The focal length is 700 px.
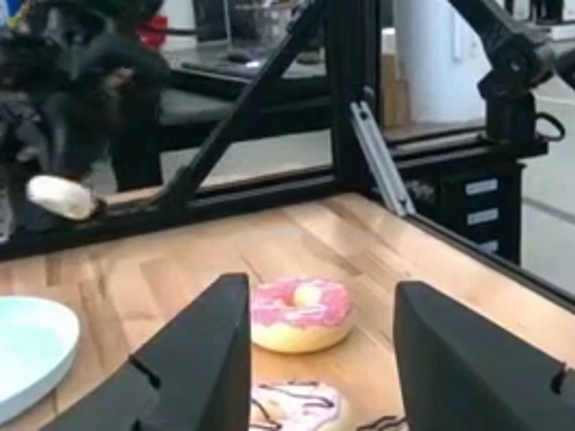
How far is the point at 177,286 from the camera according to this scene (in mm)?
593

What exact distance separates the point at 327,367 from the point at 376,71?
47.8cm

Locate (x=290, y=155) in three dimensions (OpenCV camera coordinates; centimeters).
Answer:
(0.4, -8.1, 93.4)

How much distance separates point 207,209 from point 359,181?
0.189 m

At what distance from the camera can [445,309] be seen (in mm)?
94

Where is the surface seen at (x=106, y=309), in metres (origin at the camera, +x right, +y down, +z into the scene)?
(-0.147, 0.076, 0.564)

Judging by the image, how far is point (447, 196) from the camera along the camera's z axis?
0.897 meters

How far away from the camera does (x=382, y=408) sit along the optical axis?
1.313ft

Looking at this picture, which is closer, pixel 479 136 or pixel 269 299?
pixel 269 299

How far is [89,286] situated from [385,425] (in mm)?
324

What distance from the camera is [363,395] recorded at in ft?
1.346

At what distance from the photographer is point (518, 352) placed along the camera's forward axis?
0.081 metres

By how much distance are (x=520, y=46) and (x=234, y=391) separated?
872 mm

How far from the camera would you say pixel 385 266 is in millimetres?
598

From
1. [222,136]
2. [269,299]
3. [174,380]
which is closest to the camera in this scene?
[174,380]

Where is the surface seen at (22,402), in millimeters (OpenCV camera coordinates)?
(-160, 112, 417)

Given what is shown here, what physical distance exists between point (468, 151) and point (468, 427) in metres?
0.852

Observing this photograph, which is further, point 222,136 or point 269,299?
point 222,136

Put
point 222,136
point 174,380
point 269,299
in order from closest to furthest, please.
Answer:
1. point 174,380
2. point 269,299
3. point 222,136

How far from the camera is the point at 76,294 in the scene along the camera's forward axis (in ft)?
1.935

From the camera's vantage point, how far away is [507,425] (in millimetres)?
69

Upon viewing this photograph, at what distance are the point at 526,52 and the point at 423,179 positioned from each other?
0.202m
